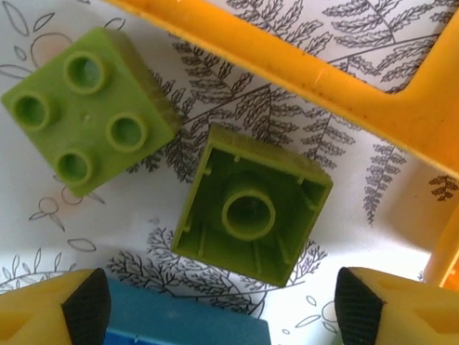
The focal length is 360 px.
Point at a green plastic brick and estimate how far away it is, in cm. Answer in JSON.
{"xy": [93, 110], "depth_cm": 8.6}
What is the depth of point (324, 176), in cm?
8.9
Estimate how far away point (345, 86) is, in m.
0.102
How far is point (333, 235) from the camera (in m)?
0.115
